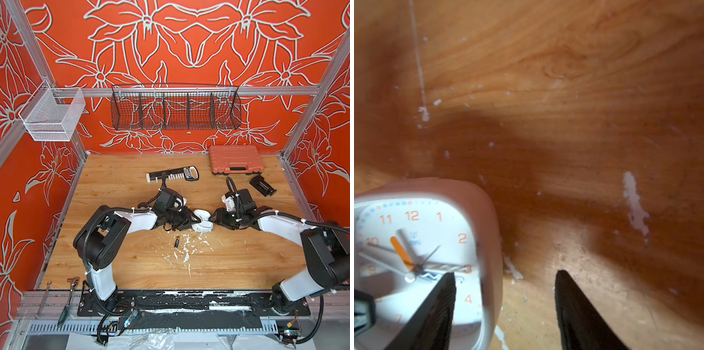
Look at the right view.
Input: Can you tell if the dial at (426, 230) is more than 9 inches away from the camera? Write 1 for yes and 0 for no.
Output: 0
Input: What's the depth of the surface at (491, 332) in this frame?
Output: 0.11 metres or so.
